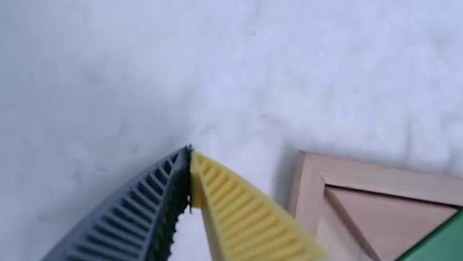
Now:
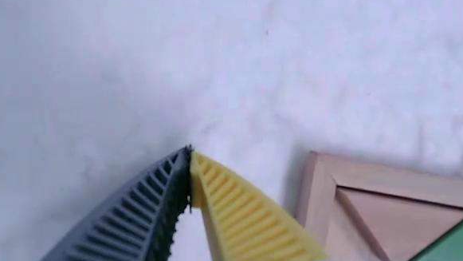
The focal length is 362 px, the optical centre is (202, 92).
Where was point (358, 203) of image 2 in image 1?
[346, 201]
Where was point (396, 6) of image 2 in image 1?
[384, 5]
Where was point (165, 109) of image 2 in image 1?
[154, 110]
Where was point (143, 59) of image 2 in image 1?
[132, 60]
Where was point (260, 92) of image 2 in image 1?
[249, 92]
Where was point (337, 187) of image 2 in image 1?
[326, 185]
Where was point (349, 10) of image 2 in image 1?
[337, 10]
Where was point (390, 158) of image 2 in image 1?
[379, 156]
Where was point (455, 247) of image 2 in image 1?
[444, 244]
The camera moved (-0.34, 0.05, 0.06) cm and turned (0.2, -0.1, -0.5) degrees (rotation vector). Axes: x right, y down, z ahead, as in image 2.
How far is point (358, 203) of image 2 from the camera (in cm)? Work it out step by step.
Match in image 1: (346, 201)
Lens distortion: small
Corrected for the turn = (346, 201) rotated by (-0.2, 0.1, 0.5) degrees = (346, 204)
Shift in x = 346 - 358 = -12 px
Pixels from centre = 346 - 202 = 144 px
Depth = (focal length * move right - pixels from centre * move ahead) / shift = (362 * (-0.34) - 144 * 0.06) / (-12) = (-123.08 - 8.64) / (-12) = -131.72 / (-12) = 11.0 cm
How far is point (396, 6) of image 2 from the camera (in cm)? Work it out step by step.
Match in image 1: (384, 5)
Lens distortion: small
Corrected for the turn = (384, 5) rotated by (-0.2, 0.1, 0.5) degrees = (385, 8)
Shift in x = 385 - 396 = -11 px
Pixels from centre = 385 - 202 = 183 px
Depth = (focal length * move right - pixels from centre * move ahead) / shift = (362 * (-0.34) - 183 * 0.06) / (-11) = (-123.08 - 10.98) / (-11) = -134.06 / (-11) = 12.2 cm
